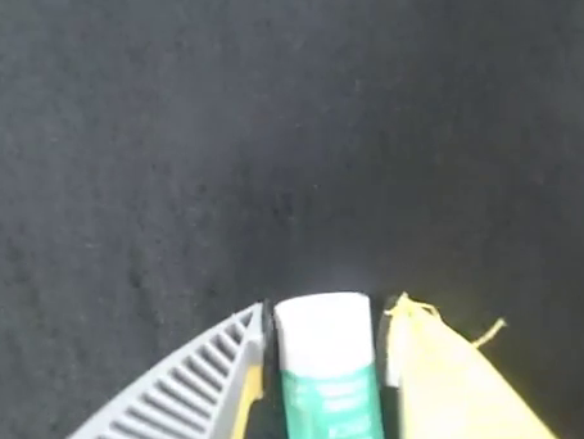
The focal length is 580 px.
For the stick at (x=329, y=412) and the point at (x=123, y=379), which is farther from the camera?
The point at (x=123, y=379).
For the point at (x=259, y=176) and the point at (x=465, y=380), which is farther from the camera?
The point at (x=259, y=176).
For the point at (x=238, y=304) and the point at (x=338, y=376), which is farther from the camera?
The point at (x=238, y=304).
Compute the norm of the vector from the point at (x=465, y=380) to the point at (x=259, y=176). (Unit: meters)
0.073 m.
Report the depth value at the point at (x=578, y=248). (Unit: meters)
0.152 m.
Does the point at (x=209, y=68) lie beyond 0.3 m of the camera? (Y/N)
N.
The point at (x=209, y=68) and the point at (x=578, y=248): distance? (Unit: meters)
0.106 m.
